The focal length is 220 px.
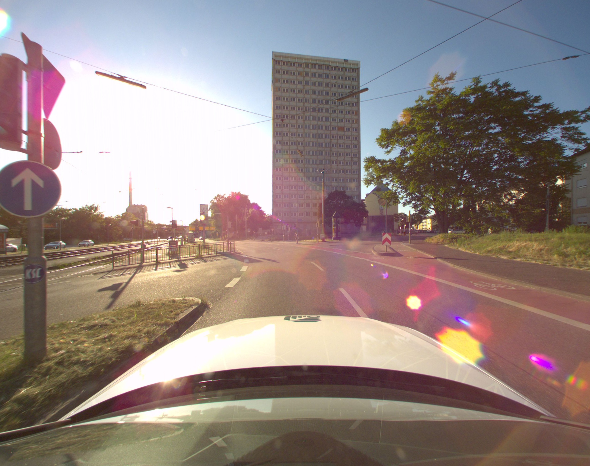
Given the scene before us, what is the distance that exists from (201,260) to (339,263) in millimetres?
8738

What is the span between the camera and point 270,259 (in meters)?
13.4

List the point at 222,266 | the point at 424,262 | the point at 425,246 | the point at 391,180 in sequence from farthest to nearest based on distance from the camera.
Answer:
the point at 391,180 > the point at 425,246 > the point at 222,266 > the point at 424,262

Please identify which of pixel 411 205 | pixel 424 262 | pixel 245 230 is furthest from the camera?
pixel 245 230

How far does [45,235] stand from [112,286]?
89256mm

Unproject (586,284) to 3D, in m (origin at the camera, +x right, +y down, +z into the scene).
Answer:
(6.78, 1.24, 5.20)

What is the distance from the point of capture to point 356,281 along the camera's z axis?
22.4ft

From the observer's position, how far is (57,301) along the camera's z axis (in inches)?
221

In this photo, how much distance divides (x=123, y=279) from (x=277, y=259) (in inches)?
281

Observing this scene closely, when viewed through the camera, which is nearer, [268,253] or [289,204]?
[268,253]

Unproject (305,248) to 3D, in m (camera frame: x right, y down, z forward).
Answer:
(0.59, 1.60, 21.33)

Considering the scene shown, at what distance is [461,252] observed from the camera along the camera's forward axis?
40.9ft

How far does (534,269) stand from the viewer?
7.12 m

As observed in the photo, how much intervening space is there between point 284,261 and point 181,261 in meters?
6.72

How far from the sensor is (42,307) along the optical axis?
5192 mm

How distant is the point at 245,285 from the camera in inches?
265

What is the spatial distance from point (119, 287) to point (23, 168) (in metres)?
6.20

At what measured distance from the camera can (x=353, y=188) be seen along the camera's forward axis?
70.9 meters

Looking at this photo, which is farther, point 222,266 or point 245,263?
point 245,263

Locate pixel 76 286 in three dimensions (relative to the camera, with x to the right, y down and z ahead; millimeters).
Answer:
(-7659, 1870, 7605)

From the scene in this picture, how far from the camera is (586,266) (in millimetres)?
7037

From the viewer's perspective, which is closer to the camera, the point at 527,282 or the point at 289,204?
the point at 527,282

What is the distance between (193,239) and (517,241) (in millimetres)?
59710
